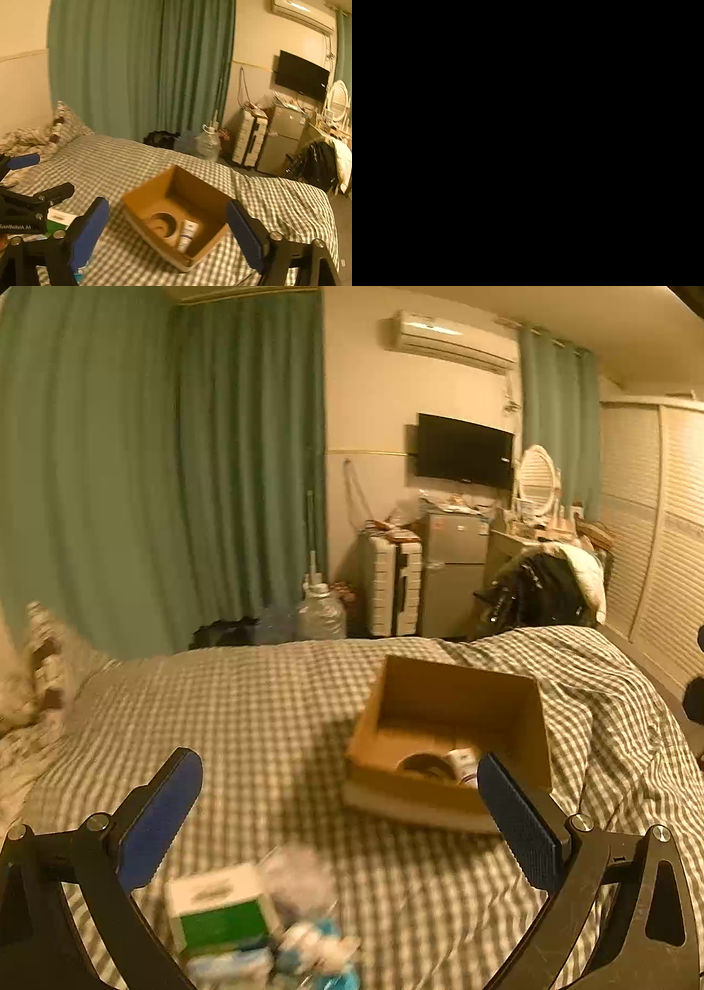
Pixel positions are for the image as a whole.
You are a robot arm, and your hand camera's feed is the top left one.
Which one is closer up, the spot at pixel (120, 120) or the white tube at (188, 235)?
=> white tube at (188, 235)
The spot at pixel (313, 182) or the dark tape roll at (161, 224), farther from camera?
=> spot at pixel (313, 182)
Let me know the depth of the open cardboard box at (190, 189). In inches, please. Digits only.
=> 18.5
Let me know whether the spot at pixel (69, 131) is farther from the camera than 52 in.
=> no
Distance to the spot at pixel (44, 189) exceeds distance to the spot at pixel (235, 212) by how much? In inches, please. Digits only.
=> 14.0
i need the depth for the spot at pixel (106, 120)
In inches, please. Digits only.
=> 54.6
